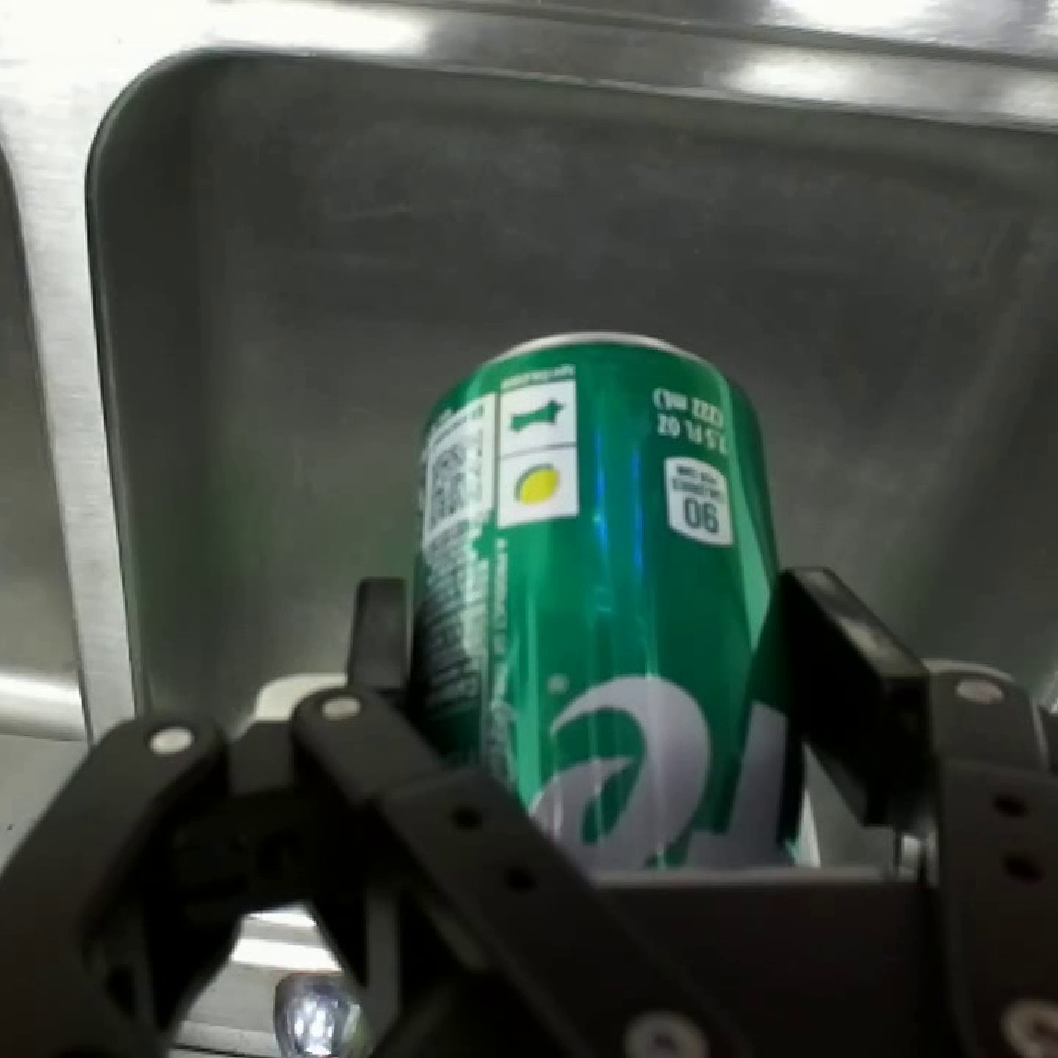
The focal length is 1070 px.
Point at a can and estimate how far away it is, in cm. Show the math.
Pixel: (601, 588)
Edges: (415, 618), (774, 592)
Apparent size = sqrt((774 - 415)^2 + (618 - 592)^2) = 360 px
Actual size: about 5.0 cm
Depth = focal length * actual size / apparent size = 1070 * 5.0 / 360 = 14.9 cm
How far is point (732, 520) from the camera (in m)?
0.149
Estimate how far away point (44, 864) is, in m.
0.097
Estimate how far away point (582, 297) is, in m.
0.460
